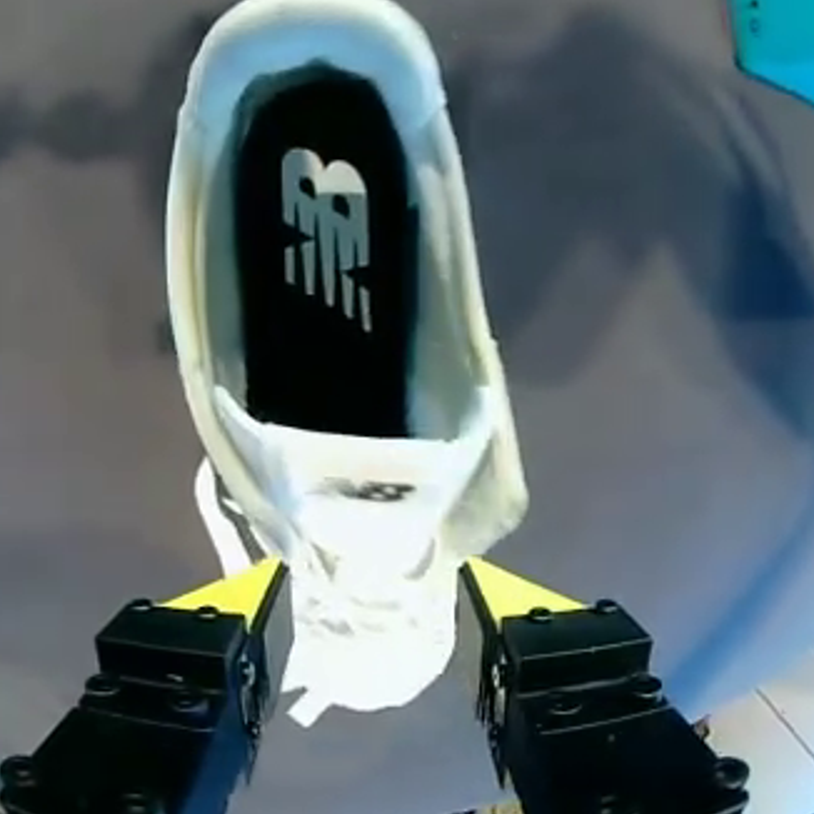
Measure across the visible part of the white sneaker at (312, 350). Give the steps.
True size ~ 7.4 cm
Edges: (182, 377), (486, 316)
Size in the image = sqrt((486 - 182)**2 + (377 - 316)**2) = 310 px
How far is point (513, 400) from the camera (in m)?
0.24
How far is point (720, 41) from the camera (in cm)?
20.0
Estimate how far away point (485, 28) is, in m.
0.18
